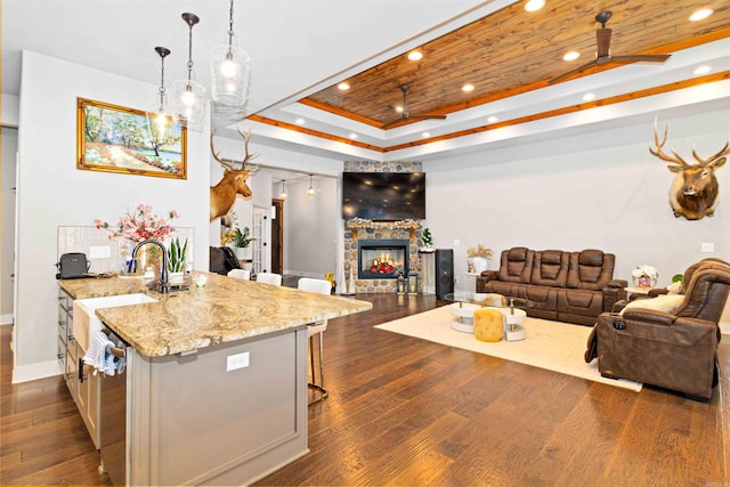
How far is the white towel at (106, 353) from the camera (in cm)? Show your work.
Edge pixels: (86, 351), (124, 367)
Physical size ≈ 18.9 cm
Size in pixels = √((124 - 86)² + (367 - 351)²) = 41 px
Focal length ≈ 360 px
Depth = focal length · physical size / size in pixels = 360 · 18.9 / 41 = 166.0 cm
